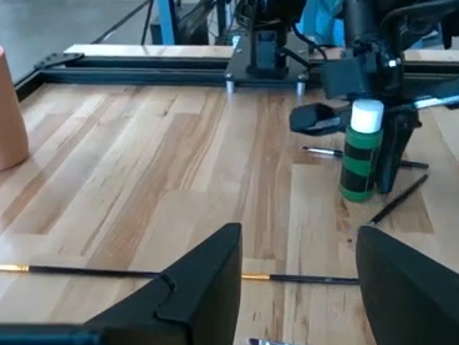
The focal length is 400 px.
Input: If the gripper must move toward the small green bottle at pixel column 363, row 132, should it shift right or left in this view?
(A) right
(B) left
Output: A
Input: In the camera view, which side of the small green bottle at pixel column 363, row 132, left or right, faces toward the gripper?
(A) left
(B) right
Output: A
